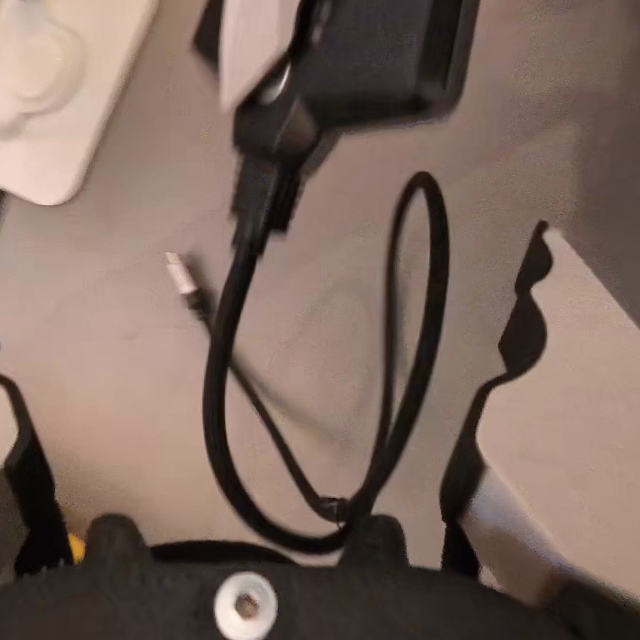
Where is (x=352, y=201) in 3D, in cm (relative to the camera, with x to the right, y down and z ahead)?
(2.2, -9.0, 37.3)

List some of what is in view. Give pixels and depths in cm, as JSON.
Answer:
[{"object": "switch", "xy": [384, 25], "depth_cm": 11.1}]

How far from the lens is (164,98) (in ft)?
1.295

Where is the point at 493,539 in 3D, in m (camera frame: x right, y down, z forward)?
(0.021, 0.027, 0.073)

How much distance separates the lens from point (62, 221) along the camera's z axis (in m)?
0.408

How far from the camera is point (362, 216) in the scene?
37.2 centimetres

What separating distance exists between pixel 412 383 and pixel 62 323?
0.935ft

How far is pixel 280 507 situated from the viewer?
0.377m

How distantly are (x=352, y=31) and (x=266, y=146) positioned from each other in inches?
1.44

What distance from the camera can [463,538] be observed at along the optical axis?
1.161ft

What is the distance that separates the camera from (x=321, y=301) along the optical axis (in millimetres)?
376

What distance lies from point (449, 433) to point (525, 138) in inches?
8.11

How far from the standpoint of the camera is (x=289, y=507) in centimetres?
37.7

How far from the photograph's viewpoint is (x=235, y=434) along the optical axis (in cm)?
38.4
